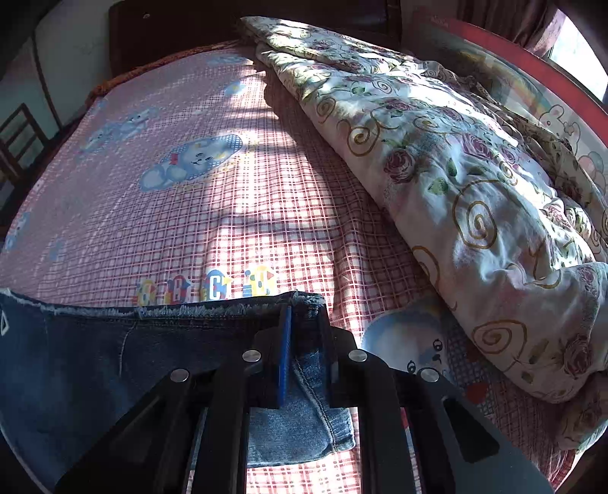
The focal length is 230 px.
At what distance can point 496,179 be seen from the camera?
190 millimetres

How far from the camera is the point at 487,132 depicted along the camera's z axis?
0.297m

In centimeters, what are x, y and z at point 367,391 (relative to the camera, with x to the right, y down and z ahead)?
(1.9, 4.2, 6.1)

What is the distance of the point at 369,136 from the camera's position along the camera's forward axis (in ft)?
0.870

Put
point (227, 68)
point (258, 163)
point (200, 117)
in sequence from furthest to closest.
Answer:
point (227, 68)
point (200, 117)
point (258, 163)

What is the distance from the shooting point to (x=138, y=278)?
23.3 centimetres

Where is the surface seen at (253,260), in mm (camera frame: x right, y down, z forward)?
(-54, 6, 246)

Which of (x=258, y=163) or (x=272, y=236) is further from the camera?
(x=258, y=163)

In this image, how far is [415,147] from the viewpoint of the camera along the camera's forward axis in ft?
0.756

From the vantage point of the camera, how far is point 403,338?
202 millimetres

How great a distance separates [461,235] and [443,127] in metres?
0.172

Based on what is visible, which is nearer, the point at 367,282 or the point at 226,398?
the point at 226,398

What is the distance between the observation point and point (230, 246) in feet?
0.835

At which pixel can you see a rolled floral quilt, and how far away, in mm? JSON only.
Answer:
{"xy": [456, 198], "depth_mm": 196}

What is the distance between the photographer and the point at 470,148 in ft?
0.744

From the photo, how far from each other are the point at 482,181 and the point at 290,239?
22.9 cm

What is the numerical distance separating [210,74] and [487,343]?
2.927ft

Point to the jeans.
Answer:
(95, 365)

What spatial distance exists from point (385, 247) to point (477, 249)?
4.08 inches
